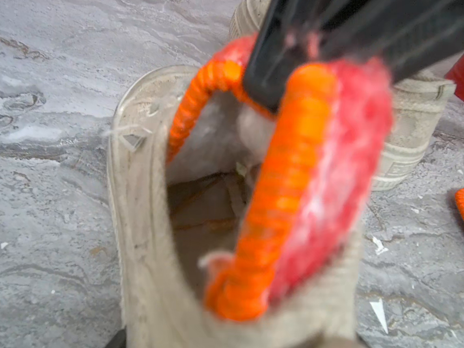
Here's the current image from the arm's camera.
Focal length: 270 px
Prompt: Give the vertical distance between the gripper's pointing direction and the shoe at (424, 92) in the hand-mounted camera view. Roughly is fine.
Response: 56mm up.

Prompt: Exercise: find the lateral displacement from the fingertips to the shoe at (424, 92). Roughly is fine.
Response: 132mm to the right.

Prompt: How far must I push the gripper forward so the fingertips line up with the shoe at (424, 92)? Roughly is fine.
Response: 133mm.

